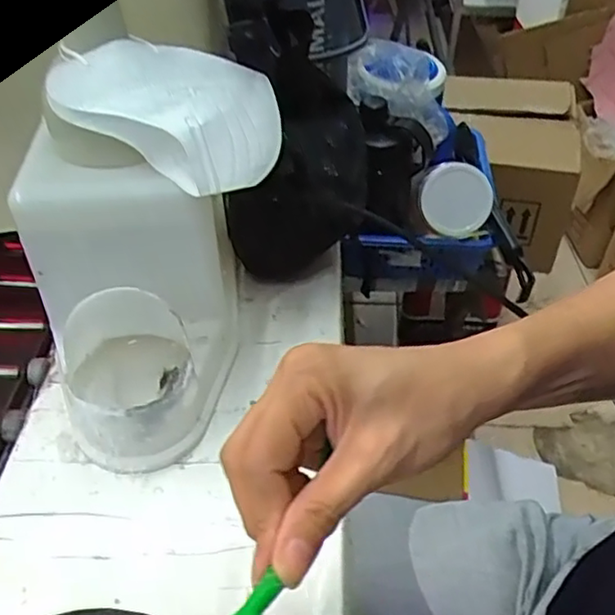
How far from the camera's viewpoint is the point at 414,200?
0.88 meters

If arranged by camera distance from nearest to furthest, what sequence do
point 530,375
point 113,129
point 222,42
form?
point 530,375 < point 113,129 < point 222,42

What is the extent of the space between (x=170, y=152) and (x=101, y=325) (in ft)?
0.43

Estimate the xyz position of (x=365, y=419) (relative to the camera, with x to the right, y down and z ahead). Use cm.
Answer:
(2.2, 4.3, 24.8)

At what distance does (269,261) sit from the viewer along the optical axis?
0.56 meters

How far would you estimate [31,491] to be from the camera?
1.413 ft

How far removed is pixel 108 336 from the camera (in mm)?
466

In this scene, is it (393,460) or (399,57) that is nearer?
(393,460)

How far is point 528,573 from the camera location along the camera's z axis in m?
0.45

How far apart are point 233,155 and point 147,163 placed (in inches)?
2.25

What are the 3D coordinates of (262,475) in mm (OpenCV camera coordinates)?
(-17, 63, 241)

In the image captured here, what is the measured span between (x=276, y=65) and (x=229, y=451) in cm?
38.1

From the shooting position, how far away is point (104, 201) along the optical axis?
42.1 cm

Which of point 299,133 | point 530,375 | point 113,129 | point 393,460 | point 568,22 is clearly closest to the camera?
point 393,460

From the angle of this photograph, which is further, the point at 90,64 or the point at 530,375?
the point at 90,64

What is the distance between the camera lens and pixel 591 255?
183.4 cm

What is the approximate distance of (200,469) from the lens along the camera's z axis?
0.44 metres

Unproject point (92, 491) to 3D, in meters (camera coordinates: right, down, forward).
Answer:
(-0.144, 0.124, 0.432)

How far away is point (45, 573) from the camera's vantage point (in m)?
0.39

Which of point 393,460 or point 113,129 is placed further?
point 113,129

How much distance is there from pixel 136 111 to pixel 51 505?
26.0 cm

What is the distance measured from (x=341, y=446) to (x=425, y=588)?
0.810 feet

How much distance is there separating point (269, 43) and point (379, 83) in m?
0.38
